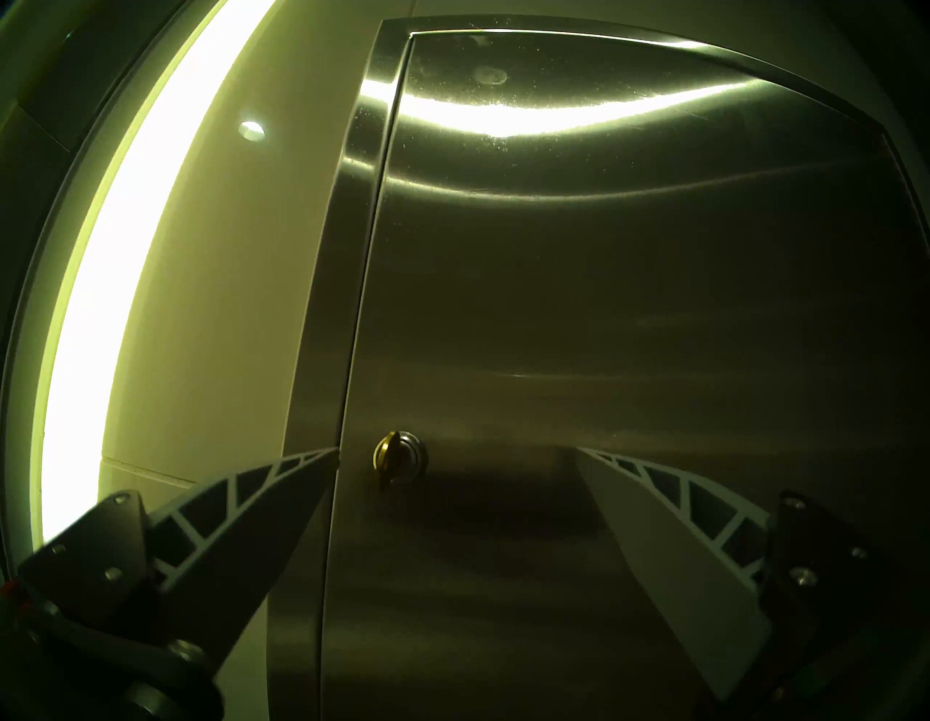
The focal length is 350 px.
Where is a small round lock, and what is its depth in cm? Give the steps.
Pixel: (413, 455)
Opposite edges: (399, 431), (401, 489)
Size in the image = sqrt((401 - 399)**2 + (489 - 431)**2) = 58 px
Physical size ~ 2.3 cm
Depth = focal length * physical size / size in the image = 350 * 2.3 / 58 = 13.9 cm
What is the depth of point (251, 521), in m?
0.067
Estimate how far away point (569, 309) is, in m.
0.150
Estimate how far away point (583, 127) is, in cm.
17.1
